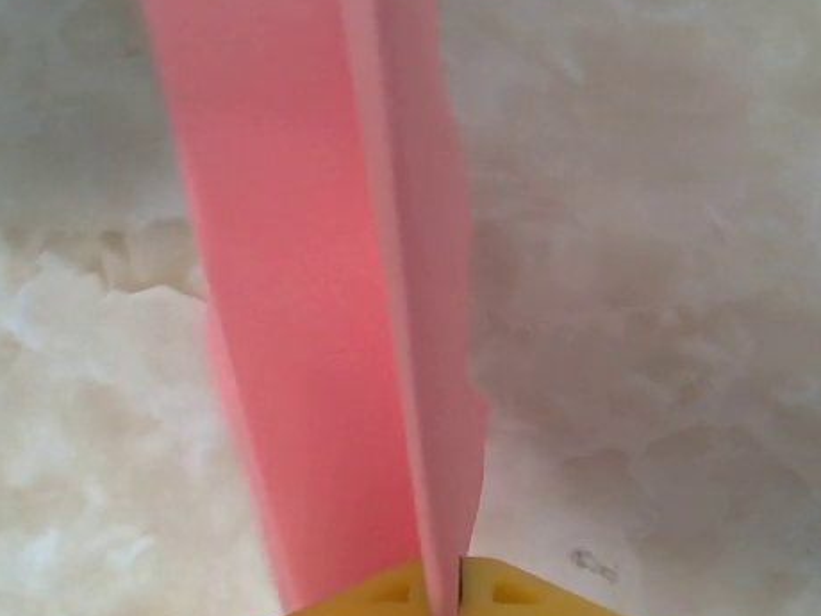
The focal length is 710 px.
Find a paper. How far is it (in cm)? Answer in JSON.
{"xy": [316, 136], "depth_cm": 22.6}
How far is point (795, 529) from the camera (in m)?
0.18
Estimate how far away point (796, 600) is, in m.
0.18
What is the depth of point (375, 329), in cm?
21.0
